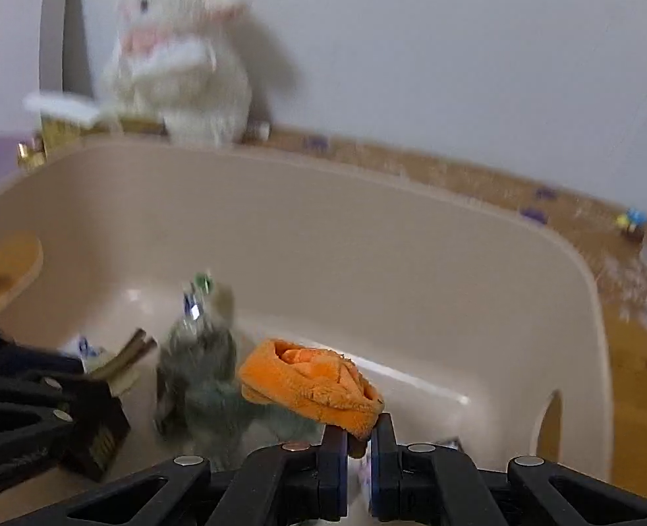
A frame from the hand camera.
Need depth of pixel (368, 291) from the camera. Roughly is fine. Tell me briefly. The range from the camera to pixel (368, 291) is 26 cm.
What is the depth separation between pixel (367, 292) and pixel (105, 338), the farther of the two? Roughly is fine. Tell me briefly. The camera's distance to pixel (105, 338) is greater than its distance to pixel (367, 292) by 4 cm.
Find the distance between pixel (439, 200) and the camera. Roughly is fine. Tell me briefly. Seen from the camera, pixel (439, 200) lies at a depth of 22 cm.
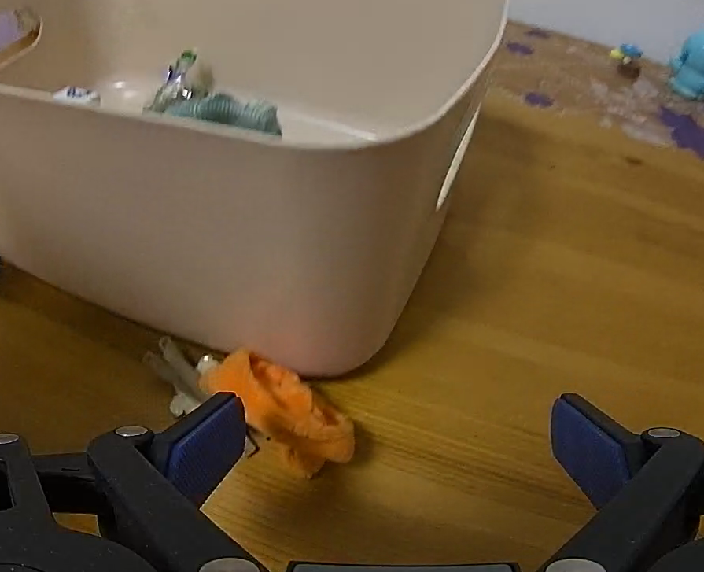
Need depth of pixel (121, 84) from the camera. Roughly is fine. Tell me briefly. The range from the camera to pixel (121, 84) is 39 cm.
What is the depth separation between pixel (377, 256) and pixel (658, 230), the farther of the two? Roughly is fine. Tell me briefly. The camera's distance to pixel (658, 230) is greater than its distance to pixel (377, 256) by 14 cm.
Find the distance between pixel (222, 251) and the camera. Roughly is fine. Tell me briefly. Seen from the camera, pixel (222, 251) lies at a depth of 18 cm.
